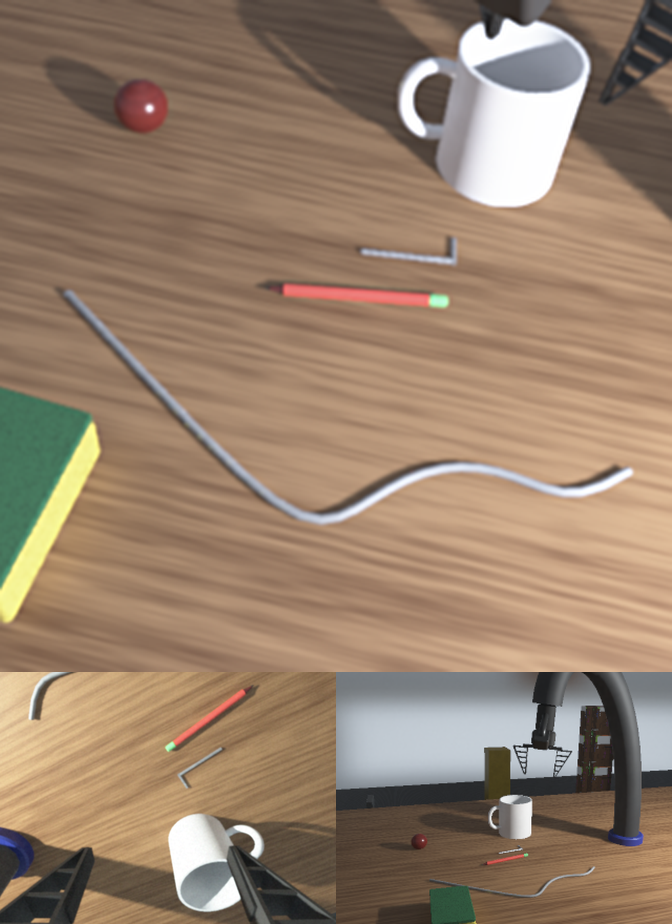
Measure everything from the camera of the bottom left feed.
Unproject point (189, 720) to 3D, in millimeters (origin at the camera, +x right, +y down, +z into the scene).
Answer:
(26, -93, 273)

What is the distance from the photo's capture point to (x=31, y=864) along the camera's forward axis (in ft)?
1.134

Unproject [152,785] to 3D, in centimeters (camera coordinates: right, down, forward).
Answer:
(-2.0, -1.7, 30.6)

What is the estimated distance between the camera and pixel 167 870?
1.249 feet

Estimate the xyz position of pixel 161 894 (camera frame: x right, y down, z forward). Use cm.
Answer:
(-1.1, 17.9, 40.7)

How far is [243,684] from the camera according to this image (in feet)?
0.857

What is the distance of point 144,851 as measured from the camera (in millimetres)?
357

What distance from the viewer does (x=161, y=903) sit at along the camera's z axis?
1.371 ft

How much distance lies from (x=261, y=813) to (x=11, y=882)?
1.380 feet

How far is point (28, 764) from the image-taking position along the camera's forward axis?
27.5 centimetres

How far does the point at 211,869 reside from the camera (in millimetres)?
342

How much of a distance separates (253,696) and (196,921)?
0.419m

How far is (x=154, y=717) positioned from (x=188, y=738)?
0.049 m

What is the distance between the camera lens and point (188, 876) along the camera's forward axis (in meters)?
0.329

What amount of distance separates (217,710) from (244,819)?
17.1 cm

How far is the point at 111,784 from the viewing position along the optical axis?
0.981 feet

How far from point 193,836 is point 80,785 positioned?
0.542 feet
